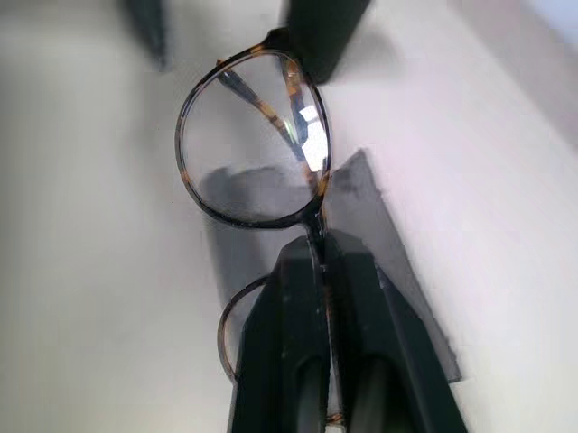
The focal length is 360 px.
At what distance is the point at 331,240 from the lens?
0.291 ft

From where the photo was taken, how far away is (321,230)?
3.80 inches

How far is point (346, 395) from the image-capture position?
0.217ft

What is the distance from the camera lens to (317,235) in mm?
97

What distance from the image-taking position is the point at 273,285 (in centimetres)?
7.4

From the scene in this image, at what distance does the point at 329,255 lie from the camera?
0.09 m

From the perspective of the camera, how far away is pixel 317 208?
0.10 metres

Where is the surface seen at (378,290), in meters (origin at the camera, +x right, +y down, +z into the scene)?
(0.018, 0.014, 0.068)

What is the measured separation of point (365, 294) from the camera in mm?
66

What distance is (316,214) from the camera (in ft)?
0.33

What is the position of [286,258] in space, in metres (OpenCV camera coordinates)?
(0.000, 0.009, 0.078)
